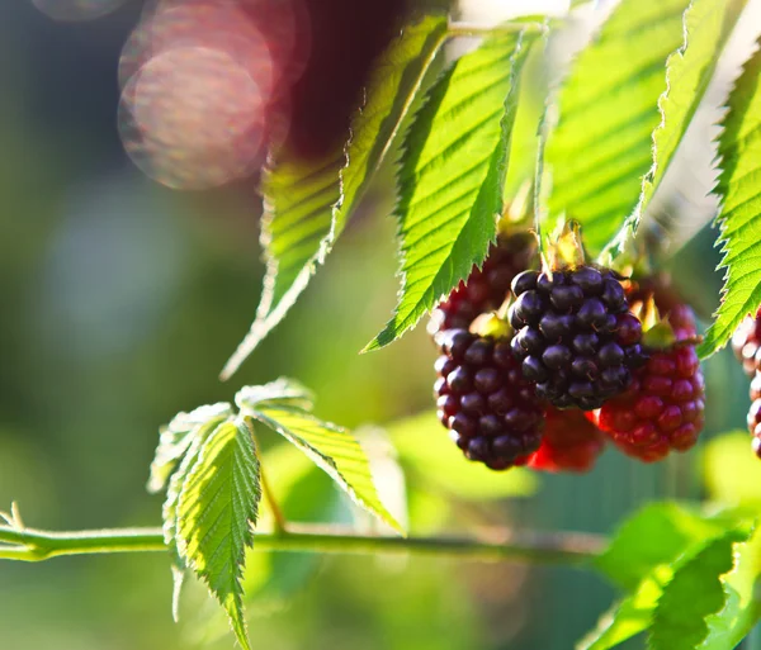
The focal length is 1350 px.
Compute the real length of the blackberry at (660, 398). Give it in m.
0.023 meters
Looking at this picture, how long is the green leaf at (334, 180)? Give it in m.
0.063 meters
Kindly provide the distance between the blackberry at (660, 398) and the green leaf at (334, 180). Give it in m.
0.060 meters
